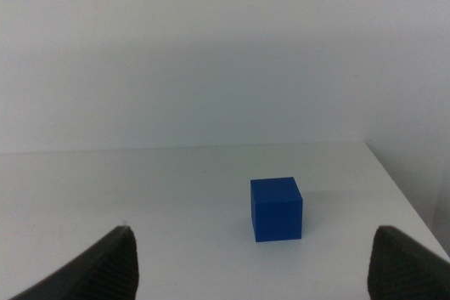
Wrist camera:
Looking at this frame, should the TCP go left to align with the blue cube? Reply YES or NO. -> NO
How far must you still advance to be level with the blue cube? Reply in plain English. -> 249 mm or so.
